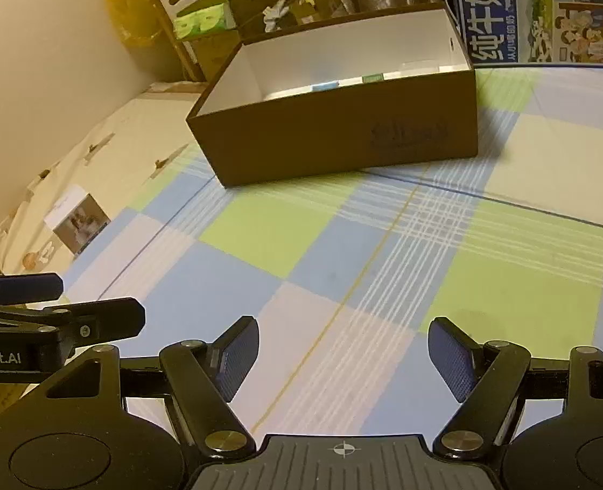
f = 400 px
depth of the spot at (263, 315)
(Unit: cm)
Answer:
39.5
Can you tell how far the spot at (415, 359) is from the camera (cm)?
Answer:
31.7
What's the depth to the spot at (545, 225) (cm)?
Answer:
35.6
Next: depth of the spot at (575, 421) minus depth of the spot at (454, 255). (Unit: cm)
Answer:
-32.0
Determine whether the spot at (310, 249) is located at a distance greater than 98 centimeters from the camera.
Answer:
No
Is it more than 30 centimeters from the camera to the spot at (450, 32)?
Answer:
Yes
